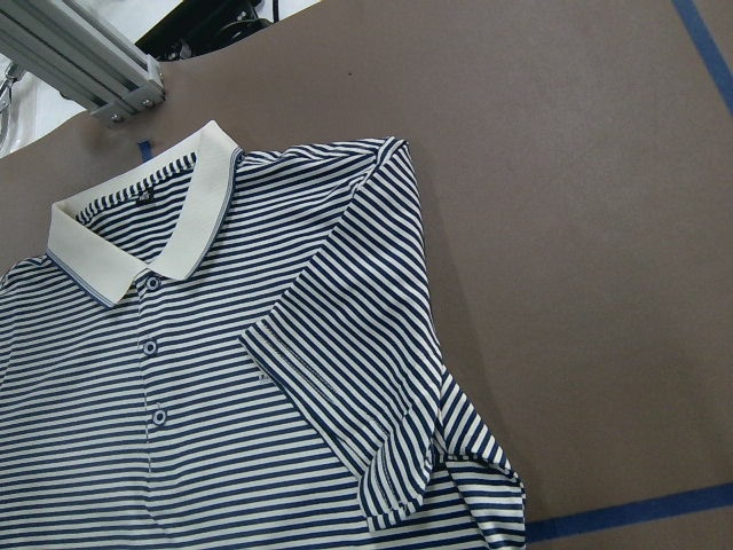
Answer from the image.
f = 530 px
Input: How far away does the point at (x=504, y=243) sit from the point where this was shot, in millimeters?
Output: ~326 mm
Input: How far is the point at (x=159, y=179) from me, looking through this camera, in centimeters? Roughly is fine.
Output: ~42 cm
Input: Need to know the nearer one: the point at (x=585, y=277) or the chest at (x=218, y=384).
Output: The point at (x=585, y=277)
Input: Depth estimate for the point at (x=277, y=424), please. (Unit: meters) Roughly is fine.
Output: ~0.34 m
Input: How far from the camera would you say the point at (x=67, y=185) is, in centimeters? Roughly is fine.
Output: ~47 cm
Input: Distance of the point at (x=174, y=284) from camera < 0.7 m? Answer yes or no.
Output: Yes
